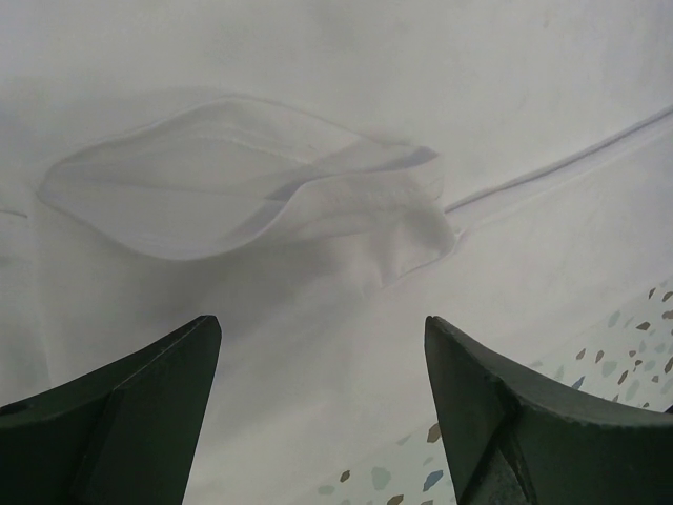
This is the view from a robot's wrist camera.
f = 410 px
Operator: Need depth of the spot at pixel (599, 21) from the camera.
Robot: about 210 mm
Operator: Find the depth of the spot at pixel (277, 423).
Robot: about 209 mm
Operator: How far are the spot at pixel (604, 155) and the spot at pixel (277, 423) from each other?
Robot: about 243 mm
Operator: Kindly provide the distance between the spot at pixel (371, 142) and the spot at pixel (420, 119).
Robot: about 26 mm
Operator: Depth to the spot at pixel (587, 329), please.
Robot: about 297 mm
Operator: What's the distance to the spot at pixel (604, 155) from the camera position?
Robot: about 244 mm
